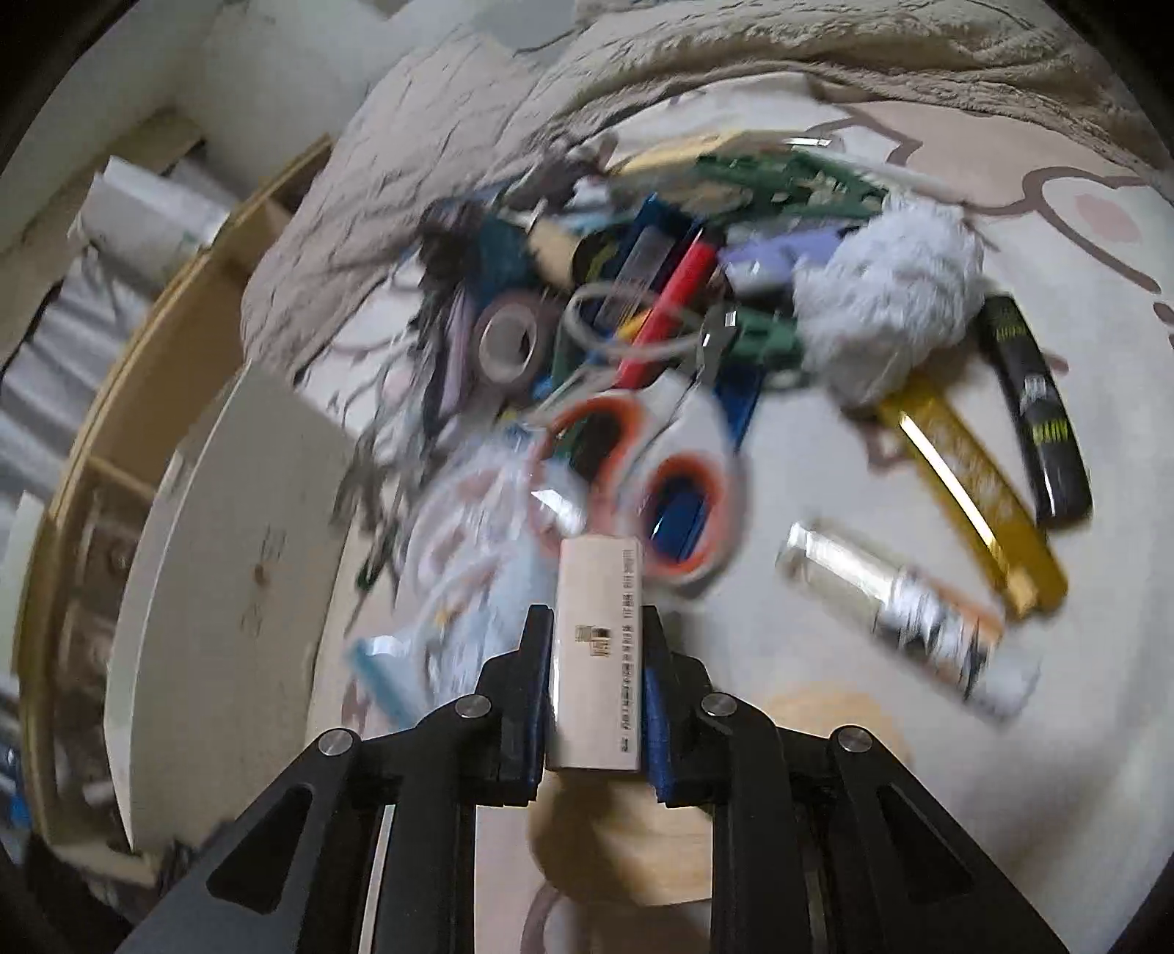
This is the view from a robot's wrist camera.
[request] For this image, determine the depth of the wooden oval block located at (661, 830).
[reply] 3.7 inches.
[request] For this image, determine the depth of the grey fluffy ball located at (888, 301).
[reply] 3.2 inches.
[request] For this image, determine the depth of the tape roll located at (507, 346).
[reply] 6.3 inches.
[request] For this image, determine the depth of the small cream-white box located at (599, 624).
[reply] 3.8 inches.
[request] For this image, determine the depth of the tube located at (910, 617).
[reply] 3.2 inches.
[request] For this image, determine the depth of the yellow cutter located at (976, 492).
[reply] 3.1 inches.
